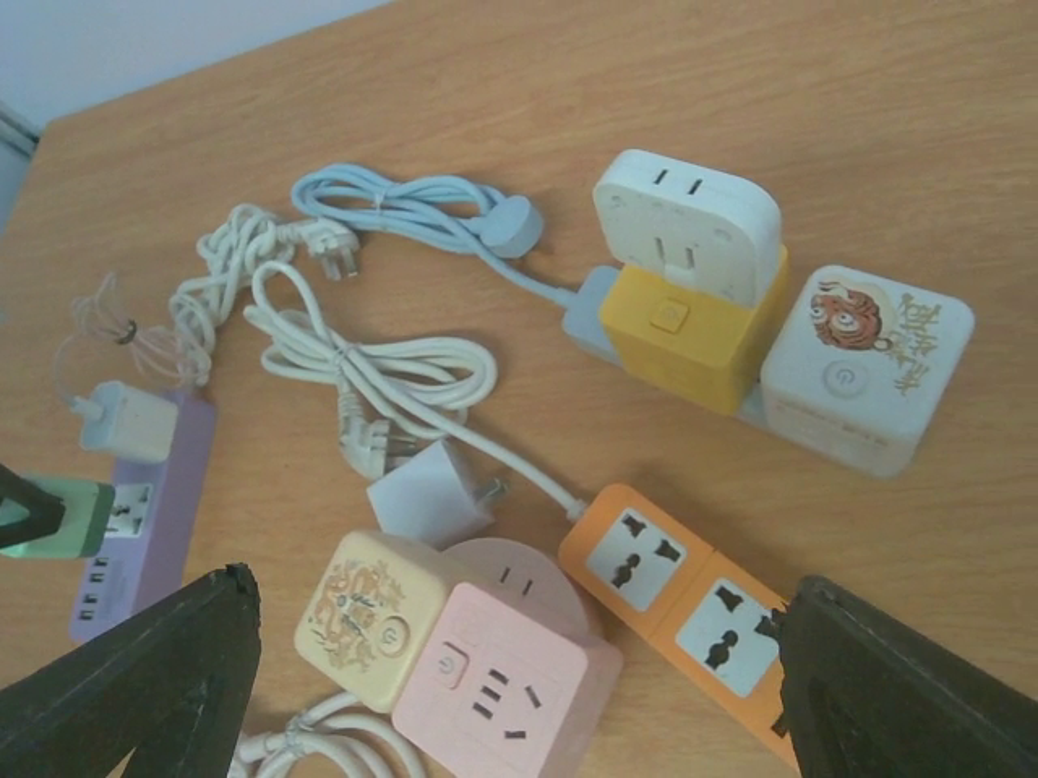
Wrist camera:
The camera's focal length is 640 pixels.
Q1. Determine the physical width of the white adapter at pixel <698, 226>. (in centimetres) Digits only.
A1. 6.8

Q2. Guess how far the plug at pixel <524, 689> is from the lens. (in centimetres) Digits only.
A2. 22.2

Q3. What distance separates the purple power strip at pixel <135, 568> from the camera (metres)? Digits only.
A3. 0.380

